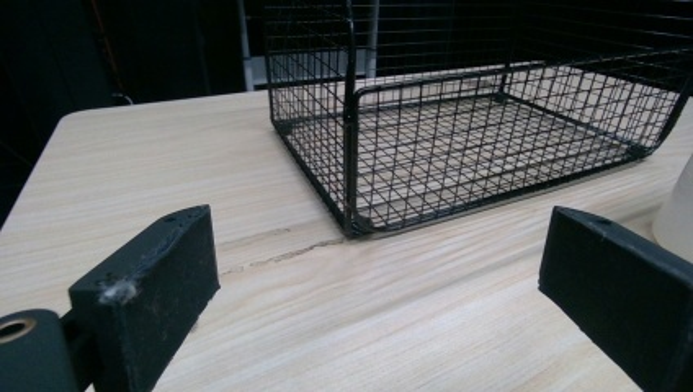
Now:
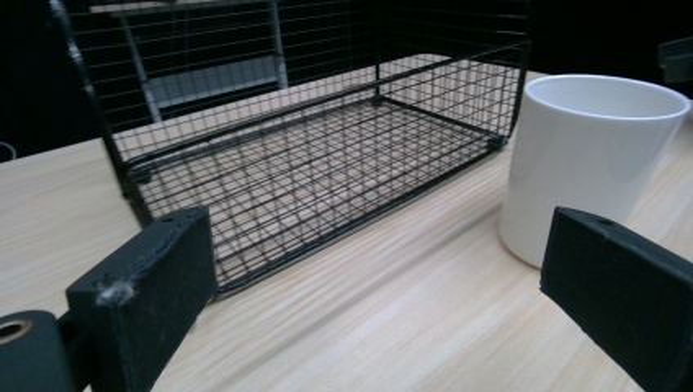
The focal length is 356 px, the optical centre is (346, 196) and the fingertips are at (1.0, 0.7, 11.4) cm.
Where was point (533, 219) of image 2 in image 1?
out of view
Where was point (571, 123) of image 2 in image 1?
out of view
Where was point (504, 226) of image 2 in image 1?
[658, 228]
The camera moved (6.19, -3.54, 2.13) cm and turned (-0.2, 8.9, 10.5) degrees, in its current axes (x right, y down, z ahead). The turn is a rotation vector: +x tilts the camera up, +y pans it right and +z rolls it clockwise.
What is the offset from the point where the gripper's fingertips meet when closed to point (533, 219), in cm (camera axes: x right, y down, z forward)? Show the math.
In image 1: out of view, so can't triangulate
Estimated depth ≈ 20.2 cm
Right of the camera = (x − centre x) × depth ÷ focal length = (533 − 346) × 20.2 ÷ 356 = 10.6 cm
Down from the camera = (y − centre y) × depth ÷ focal length = (219 − 196) × 20.2 ÷ 356 = 1.3 cm
Offset = (right, down, depth) − fingertips = (10.6, 1.3, 20.2) − (1.0, 0.7, 11.4) = (9.6, 0.6, 8.8) cm
Would closing now pinch that exact spot? no
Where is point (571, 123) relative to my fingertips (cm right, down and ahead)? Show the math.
In image 1: out of view, so can't triangulate
Estimated depth ≈ 16.5 cm
Right of the camera = (x − centre x) × depth ÷ focal length = (571 − 346) × 16.5 ÷ 356 = 10.4 cm
Down from the camera = (y − centre y) × depth ÷ focal length = (123 − 196) × 16.5 ÷ 356 = -3.4 cm
Offset = (right, down, depth) − fingertips = (10.4, -3.4, 16.5) − (1.0, 0.7, 11.4) = (9.4, -4.1, 5.1) cm
Would closing now pinch that exact spot? no
